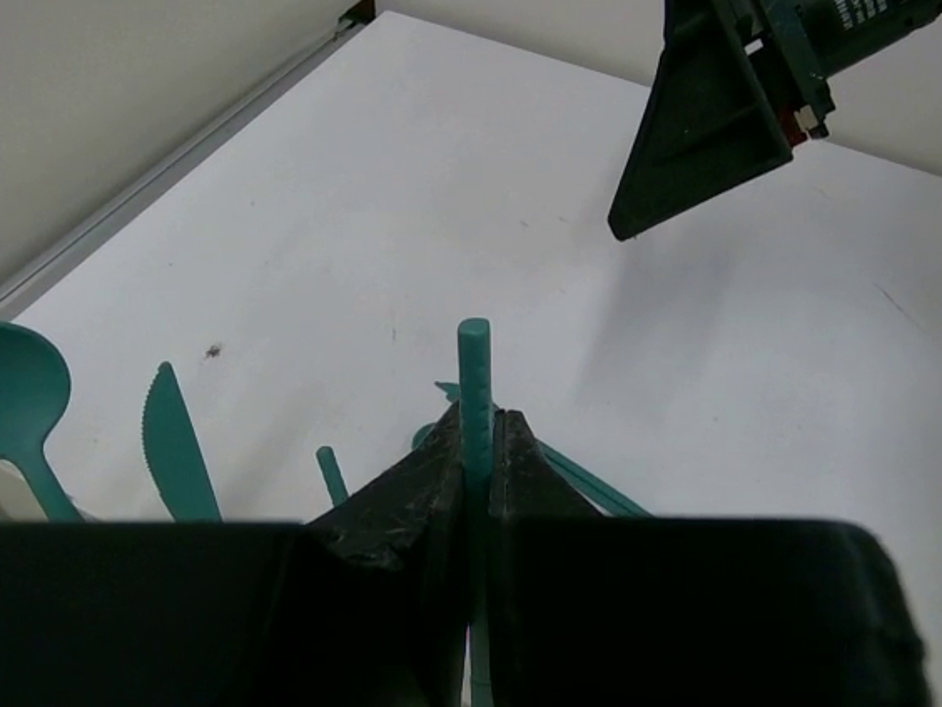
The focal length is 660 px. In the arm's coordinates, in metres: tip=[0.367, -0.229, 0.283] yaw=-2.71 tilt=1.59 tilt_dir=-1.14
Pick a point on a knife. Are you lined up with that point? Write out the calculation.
Knife: pixel (169, 440)
Where the gripper would land if lowered vertically: (466, 702)
Gap right in the image ≈ -0.090 m
Gap up in the image ≈ 0.016 m
Image right, in the arm's axes = (cos(yaw), sin(yaw)) = (cos(-2.71), sin(-2.71)) = (-0.908, -0.418)
Image up, in the arm's axes = (-sin(yaw), cos(yaw)) = (0.418, -0.908)
Move = gap right × image right + gap up × image up = -0.090 × (-0.908, -0.418) + 0.016 × (0.418, -0.908) = (0.088, 0.023) m
Target = tip + move = (0.367, -0.229) + (0.088, 0.023) = (0.455, -0.206) m
Distance to move = √(0.088² + 0.023²) = 0.091 m
Lined up (within 0.02 m)? 0.091 ≥ 0.02, so no
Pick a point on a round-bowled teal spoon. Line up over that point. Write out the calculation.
Round-bowled teal spoon: pixel (24, 378)
Where the gripper would land if lowered vertically: (466, 702)
Gap right in the image ≈ -0.146 m
Gap up in the image ≈ 0.041 m
Image right, in the arm's axes = (cos(yaw), sin(yaw)) = (cos(-2.71), sin(-2.71)) = (-0.908, -0.418)
Image up, in the arm's axes = (-sin(yaw), cos(yaw)) = (0.418, -0.908)
Move = gap right × image right + gap up × image up = -0.146 × (-0.908, -0.418) + 0.041 × (0.418, -0.908) = (0.150, 0.024) m
Target = tip + move = (0.367, -0.229) + (0.150, 0.024) = (0.517, -0.205) m
Distance to move = √(0.150² + 0.024²) = 0.152 m
Lined up before moving (within 0.02 m)? 0.152 ≥ 0.02, so no
